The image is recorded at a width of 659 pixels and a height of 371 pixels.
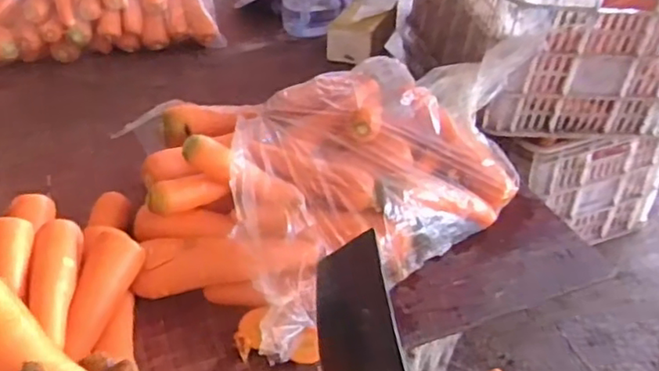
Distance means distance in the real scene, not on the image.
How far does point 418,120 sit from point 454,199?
11.4cm

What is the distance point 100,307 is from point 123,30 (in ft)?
2.219

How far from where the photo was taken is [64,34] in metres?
1.088

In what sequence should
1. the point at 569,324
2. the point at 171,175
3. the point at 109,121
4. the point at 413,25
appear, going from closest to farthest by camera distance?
the point at 171,175 → the point at 109,121 → the point at 569,324 → the point at 413,25

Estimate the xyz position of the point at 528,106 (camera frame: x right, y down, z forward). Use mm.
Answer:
(307, -124, 965)

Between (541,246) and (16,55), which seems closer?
(541,246)

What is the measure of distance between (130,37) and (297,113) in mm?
480

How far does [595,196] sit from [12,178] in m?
0.985

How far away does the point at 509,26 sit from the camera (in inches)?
35.01

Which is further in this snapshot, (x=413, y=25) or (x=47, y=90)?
(x=413, y=25)

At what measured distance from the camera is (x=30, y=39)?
1.094 m

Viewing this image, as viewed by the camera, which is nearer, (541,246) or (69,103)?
(541,246)

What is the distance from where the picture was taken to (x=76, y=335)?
1.909 ft

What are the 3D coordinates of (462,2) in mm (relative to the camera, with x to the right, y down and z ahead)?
(223, -309, 1036)

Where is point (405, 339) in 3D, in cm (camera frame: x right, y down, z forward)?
(8.0, 16.4, 67.7)

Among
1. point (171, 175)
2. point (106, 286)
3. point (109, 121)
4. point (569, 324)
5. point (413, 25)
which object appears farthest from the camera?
point (413, 25)

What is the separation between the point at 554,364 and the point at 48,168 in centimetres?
85.7

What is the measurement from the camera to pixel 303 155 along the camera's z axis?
2.465 feet

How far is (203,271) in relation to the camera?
0.688 meters

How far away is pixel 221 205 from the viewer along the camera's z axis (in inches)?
28.53

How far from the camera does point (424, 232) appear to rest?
727mm

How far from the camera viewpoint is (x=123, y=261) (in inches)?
24.99

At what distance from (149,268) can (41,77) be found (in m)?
0.611
